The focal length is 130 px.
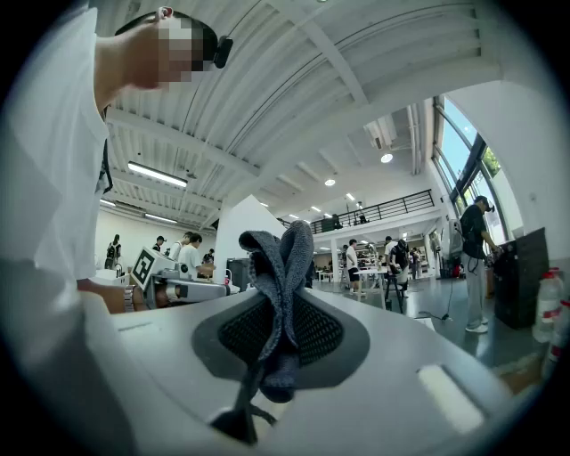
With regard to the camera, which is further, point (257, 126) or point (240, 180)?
point (240, 180)

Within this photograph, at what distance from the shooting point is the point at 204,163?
2168mm

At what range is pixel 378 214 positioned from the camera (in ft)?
19.04

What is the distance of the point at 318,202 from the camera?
27.268ft

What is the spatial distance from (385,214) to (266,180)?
586.9 cm

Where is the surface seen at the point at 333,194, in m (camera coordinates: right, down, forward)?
(2.875, -1.750, 7.703)

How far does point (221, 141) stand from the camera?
174.0cm

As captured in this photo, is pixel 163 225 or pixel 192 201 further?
pixel 163 225

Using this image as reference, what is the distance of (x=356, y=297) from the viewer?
3.32 meters

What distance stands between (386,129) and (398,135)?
2.371 ft

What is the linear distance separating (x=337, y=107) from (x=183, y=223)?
6201 mm

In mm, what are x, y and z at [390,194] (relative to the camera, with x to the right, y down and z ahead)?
(5072, -1412, 5465)

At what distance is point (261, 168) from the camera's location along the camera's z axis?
2.31 metres

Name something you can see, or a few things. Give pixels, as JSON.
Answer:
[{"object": "cloth", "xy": [277, 266]}]

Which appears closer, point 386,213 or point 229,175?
point 229,175

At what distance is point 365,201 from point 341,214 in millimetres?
1530

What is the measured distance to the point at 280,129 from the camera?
1.62m

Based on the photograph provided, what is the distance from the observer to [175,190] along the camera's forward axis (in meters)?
2.90
